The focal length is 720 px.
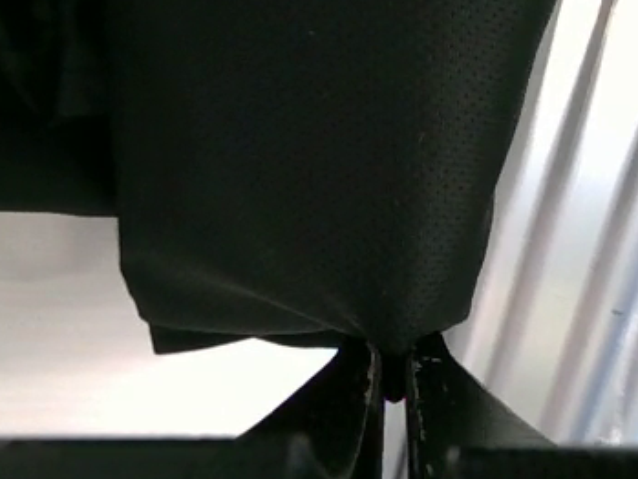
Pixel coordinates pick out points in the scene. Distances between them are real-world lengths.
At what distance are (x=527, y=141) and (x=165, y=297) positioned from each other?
0.390 feet

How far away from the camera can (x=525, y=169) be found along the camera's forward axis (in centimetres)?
21.8

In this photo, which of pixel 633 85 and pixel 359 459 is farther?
pixel 633 85

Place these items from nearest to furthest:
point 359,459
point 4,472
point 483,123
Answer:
point 4,472 → point 359,459 → point 483,123

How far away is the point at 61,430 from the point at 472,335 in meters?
0.131

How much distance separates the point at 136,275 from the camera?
0.162m

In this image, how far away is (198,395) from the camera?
0.220 m

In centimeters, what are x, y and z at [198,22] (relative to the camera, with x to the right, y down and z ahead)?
(-2.1, -3.9, 13.1)

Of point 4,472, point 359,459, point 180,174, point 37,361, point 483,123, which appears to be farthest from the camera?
point 37,361

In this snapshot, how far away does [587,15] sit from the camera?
0.200 meters

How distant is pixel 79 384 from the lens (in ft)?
0.683

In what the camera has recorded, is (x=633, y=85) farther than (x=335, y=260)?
Yes

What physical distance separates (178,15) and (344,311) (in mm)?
62

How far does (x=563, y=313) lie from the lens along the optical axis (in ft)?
0.808

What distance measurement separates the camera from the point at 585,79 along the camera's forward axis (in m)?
0.209

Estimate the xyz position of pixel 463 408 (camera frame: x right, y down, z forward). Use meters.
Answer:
(0.019, 0.022, 0.090)

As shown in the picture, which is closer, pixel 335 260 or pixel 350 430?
pixel 350 430

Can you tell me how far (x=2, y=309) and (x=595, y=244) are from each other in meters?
0.181

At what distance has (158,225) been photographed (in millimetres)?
151

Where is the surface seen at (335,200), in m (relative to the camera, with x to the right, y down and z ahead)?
(0.003, -0.007, 0.122)

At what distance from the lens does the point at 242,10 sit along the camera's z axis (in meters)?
0.125

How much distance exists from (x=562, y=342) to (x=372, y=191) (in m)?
0.162
